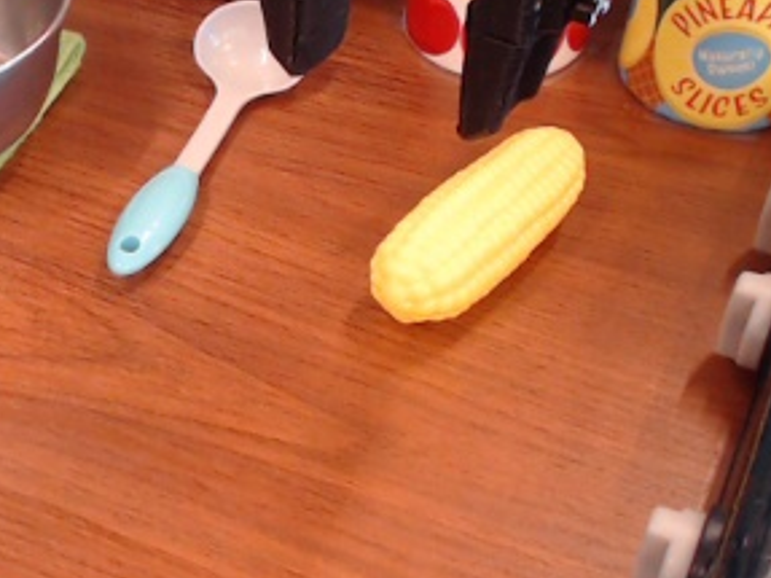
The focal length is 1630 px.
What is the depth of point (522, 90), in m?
0.417
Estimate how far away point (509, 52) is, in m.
0.385
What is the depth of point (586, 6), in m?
0.375
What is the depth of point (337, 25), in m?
0.443
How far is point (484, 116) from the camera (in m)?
0.402
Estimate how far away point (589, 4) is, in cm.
37.4
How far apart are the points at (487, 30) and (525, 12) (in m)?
0.012
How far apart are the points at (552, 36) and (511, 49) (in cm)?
2.6
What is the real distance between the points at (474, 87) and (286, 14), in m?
0.055
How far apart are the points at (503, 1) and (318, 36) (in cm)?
7.0
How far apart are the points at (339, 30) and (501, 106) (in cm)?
6.5
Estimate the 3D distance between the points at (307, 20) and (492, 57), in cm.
5.9
